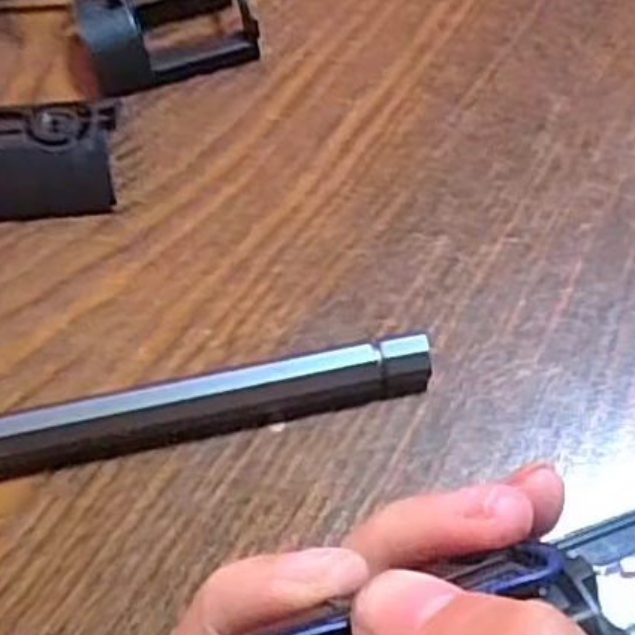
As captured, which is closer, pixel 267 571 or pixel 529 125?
pixel 267 571

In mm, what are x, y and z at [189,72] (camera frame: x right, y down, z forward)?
(-33, -63, 260)

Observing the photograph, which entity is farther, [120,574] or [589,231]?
[589,231]

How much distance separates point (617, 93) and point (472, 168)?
48 millimetres

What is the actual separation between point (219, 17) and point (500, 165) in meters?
0.092

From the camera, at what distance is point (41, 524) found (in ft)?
0.620

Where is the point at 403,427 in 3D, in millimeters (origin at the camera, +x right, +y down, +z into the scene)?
(18, 23, 196)

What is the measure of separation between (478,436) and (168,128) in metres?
0.116

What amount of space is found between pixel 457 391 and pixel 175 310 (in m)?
0.066

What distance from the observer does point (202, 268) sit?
0.735ft

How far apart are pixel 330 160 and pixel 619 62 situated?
0.085 meters

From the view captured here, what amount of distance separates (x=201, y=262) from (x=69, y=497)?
0.062m

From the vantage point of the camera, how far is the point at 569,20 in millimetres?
267

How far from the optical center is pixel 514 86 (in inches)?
9.98

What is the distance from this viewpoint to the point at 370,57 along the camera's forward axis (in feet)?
0.862

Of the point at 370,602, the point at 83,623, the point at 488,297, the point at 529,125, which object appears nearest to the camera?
the point at 370,602

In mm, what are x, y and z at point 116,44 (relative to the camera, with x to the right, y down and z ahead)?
(-51, -69, 258)

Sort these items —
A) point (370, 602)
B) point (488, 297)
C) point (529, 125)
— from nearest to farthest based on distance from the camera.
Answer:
point (370, 602)
point (488, 297)
point (529, 125)

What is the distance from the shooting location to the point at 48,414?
0.632ft

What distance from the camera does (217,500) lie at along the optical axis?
18.9 cm

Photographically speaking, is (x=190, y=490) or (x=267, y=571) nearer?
(x=267, y=571)

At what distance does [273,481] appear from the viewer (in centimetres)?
19.1

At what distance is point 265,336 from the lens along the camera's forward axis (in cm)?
21.2
